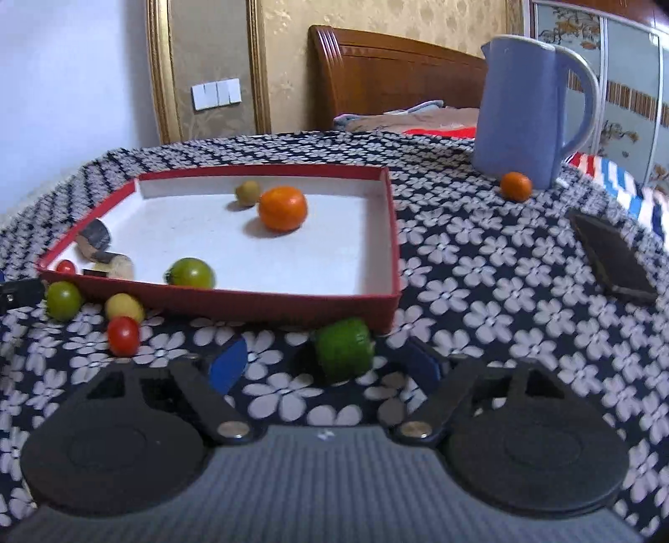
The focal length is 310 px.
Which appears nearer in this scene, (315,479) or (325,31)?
(315,479)

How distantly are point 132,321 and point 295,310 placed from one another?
109 mm

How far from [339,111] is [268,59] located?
0.358m

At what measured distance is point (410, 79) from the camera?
1.313 m

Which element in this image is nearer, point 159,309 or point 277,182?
point 159,309

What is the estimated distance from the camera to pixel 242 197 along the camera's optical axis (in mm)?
308

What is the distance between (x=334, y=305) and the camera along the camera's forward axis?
0.170m

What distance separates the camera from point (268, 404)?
0.142 metres

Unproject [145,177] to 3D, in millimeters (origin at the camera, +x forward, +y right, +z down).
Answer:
(345, -233, -114)

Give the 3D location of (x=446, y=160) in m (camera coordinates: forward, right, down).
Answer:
(0.470, 0.202, -0.175)

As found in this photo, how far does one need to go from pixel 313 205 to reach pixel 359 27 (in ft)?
4.393

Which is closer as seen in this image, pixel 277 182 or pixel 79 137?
pixel 277 182

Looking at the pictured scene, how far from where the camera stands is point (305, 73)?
111.8 cm

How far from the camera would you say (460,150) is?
51.0 centimetres

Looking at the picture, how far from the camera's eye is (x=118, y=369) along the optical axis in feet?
0.238

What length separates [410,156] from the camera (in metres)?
0.476

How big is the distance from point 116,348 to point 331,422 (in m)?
0.138

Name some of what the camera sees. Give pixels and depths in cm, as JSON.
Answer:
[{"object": "yellowish fruit", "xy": [124, 307], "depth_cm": 18.0}, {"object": "red tray", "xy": [292, 303], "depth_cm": 17.2}, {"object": "small mandarin", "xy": [515, 186], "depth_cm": 33.4}, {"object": "orange mandarin", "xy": [283, 209], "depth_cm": 26.0}, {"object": "green lime-like fruit", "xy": [344, 349], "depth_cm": 13.7}, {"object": "blue jug", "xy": [522, 109], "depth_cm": 34.2}]
